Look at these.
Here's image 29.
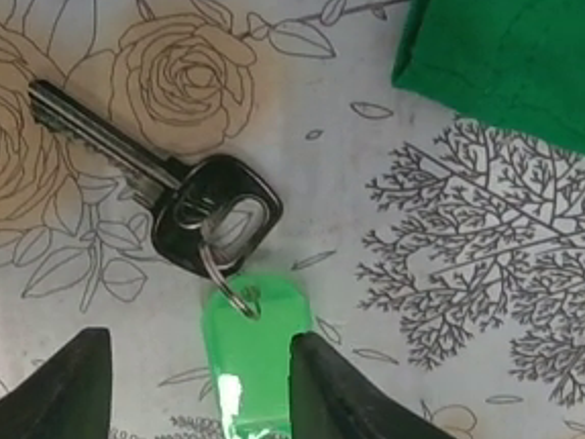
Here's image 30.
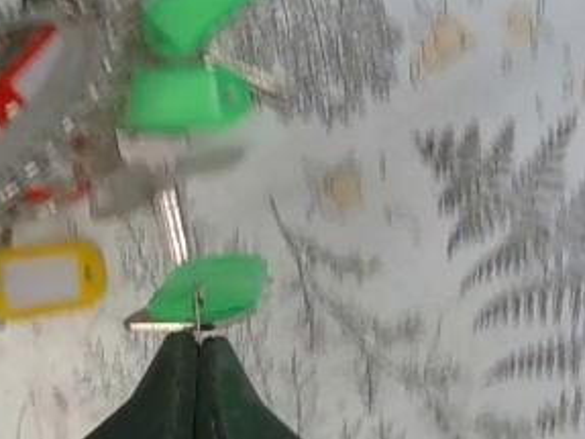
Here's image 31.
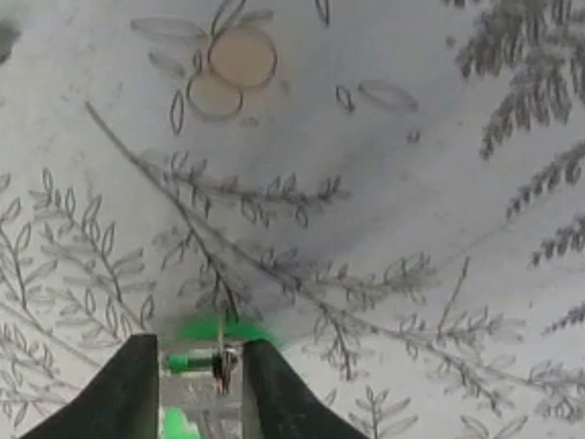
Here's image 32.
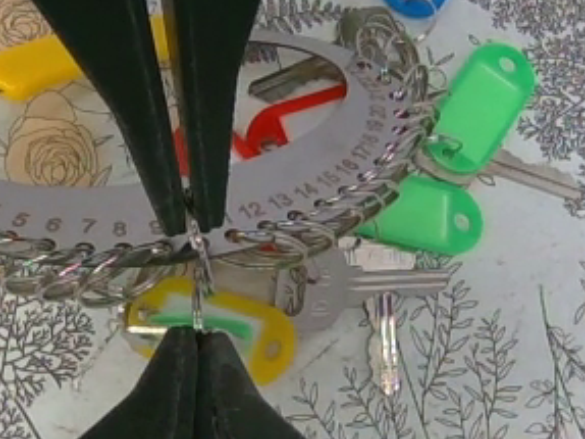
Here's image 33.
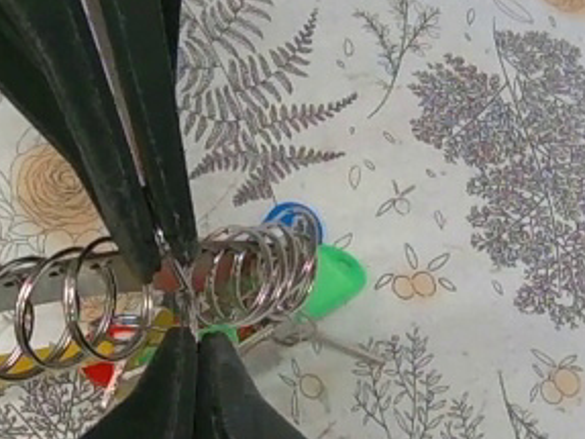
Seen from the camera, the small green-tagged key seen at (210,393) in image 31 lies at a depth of 16cm.
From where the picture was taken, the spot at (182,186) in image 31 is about 13cm away.
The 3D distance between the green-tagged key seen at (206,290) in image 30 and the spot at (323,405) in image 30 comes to 12cm.
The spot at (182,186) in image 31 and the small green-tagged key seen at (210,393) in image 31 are 5cm apart.
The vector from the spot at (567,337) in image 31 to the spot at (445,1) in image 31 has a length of 7cm.
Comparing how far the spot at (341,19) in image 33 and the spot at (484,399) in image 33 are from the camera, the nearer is the spot at (484,399) in image 33.
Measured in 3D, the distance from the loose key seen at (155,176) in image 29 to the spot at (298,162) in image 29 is 3cm.
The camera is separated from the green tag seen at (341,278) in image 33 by 28cm.
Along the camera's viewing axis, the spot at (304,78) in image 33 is 32cm out.
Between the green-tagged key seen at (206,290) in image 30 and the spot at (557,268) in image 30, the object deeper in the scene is the spot at (557,268) in image 30.
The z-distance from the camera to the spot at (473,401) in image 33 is 28cm.
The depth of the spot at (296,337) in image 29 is 15cm.
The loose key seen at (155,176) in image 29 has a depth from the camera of 15cm.
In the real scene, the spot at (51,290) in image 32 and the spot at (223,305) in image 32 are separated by 5cm, point to point.
